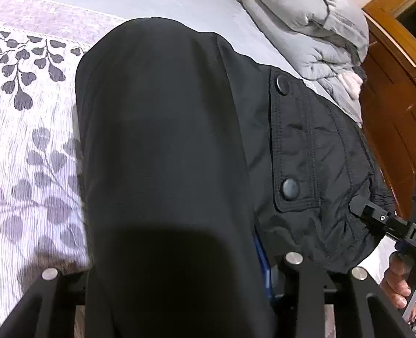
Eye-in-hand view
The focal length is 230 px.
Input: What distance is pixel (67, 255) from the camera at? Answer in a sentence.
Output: The distance between the lens and pixel (67, 255) is 5.5 inches.
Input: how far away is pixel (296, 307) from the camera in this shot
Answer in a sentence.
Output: Pixel (296, 307) has a depth from the camera of 2.2 inches.
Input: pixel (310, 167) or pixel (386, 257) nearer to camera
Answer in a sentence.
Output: Of pixel (386, 257) and pixel (310, 167), the one nearer the lens is pixel (310, 167).
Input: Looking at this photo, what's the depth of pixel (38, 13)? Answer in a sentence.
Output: In camera coordinates, pixel (38, 13) has a depth of 9.1 inches.
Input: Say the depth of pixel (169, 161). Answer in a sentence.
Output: The depth of pixel (169, 161) is 3.2 inches.
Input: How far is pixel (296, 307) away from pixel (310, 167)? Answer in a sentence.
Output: In the real scene, pixel (296, 307) and pixel (310, 167) are separated by 5.2 inches, point to point.
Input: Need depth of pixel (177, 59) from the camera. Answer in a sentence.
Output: In camera coordinates, pixel (177, 59) has a depth of 4.1 inches.
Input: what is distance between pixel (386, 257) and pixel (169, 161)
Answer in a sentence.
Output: From pixel (386, 257) to pixel (169, 161) it is 32.3 inches.
